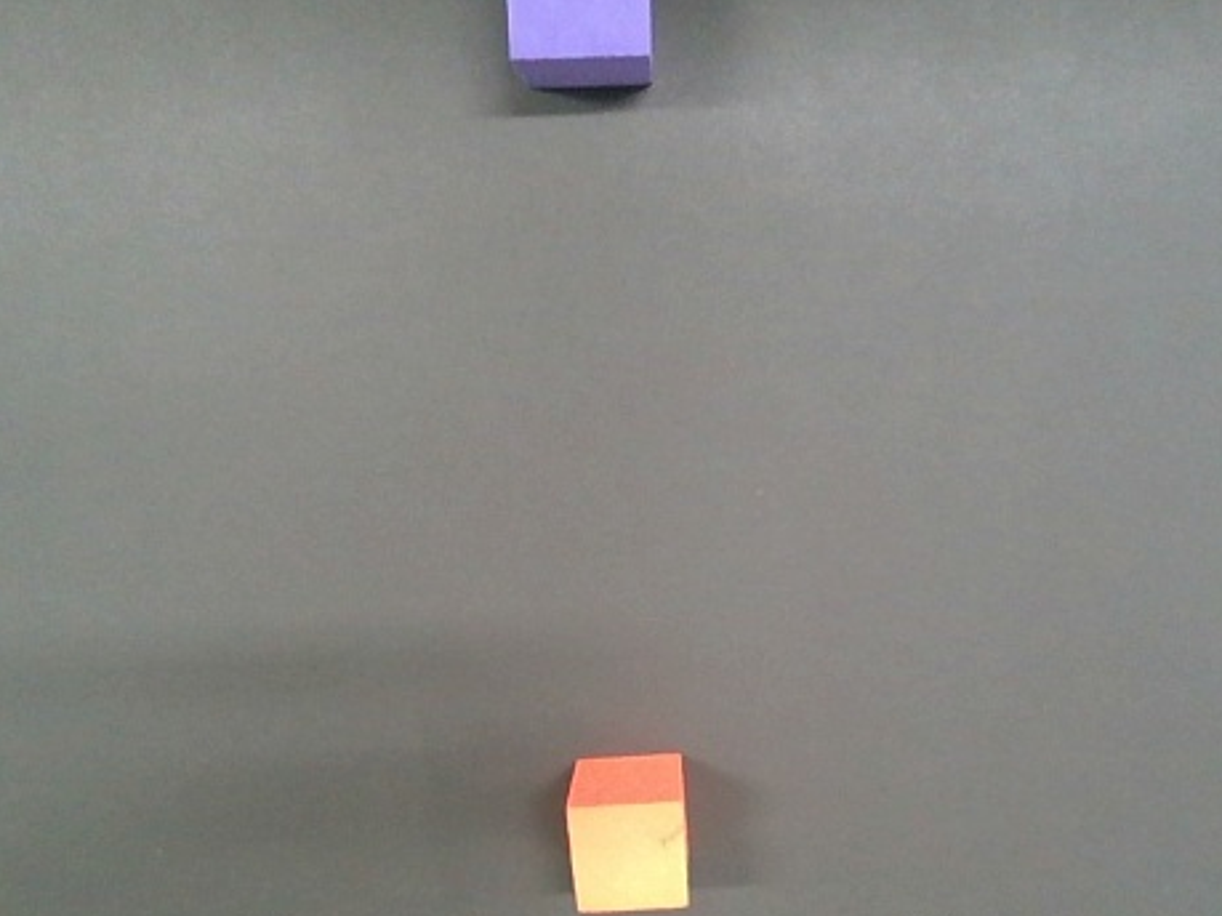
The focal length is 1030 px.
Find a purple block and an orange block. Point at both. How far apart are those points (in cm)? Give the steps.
Purple block: at (581, 14), depth ≈ 44.1 cm
Orange block: at (629, 834), depth ≈ 54.5 cm
Offset across the image ≈ 37.7 cm
Depth offset = 54.5 − 44.1 = 10.4 cm
Total distance = √(offset across the image² + depth offset²) = √(37.7² + 10.4²) = 39.1 cm
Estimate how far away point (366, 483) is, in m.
0.557
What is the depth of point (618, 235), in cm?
52.0
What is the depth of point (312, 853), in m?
0.617
